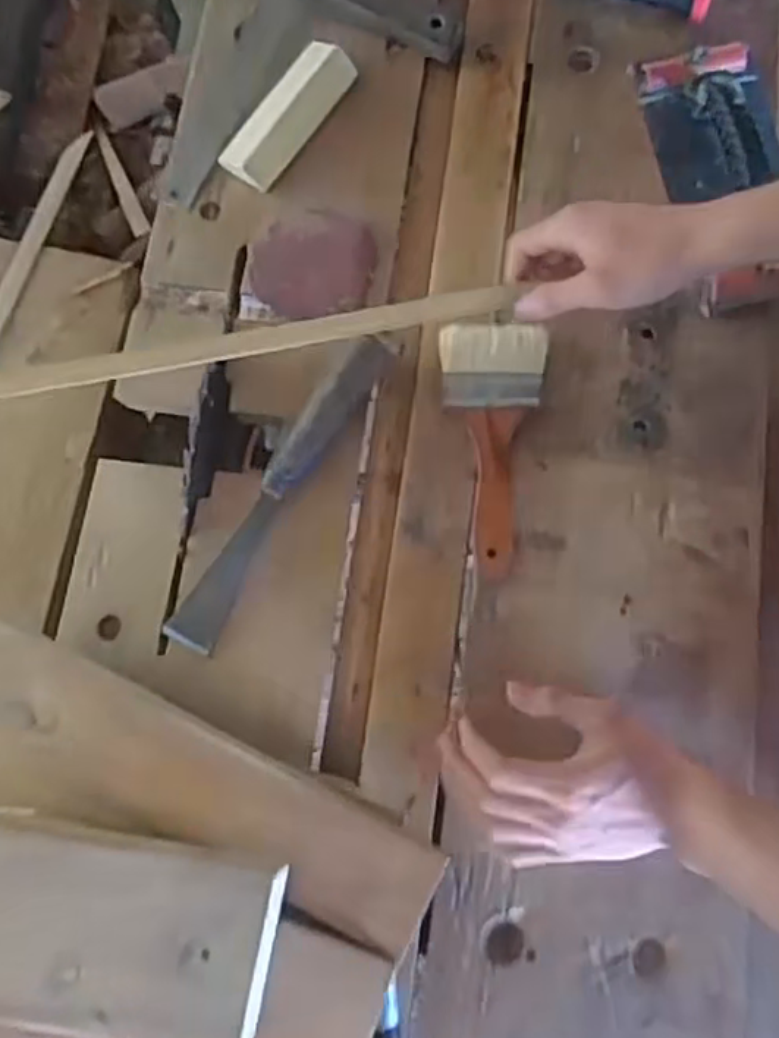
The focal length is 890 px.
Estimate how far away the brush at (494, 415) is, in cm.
64.4
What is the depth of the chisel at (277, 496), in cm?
62.9
